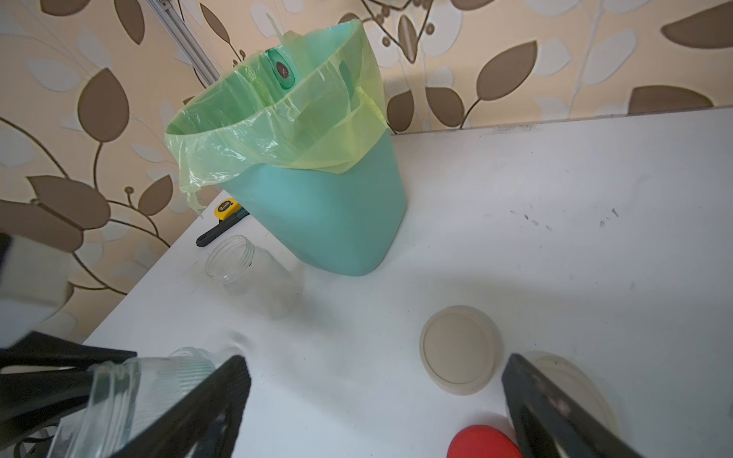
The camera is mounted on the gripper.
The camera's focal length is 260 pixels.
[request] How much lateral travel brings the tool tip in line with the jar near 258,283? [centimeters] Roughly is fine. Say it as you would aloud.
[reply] left sixteen centimetres
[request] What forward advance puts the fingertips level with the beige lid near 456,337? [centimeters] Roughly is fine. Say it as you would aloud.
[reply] fifteen centimetres
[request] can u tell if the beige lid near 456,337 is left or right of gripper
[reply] right
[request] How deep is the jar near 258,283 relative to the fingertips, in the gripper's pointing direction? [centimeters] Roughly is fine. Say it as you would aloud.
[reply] twenty-one centimetres
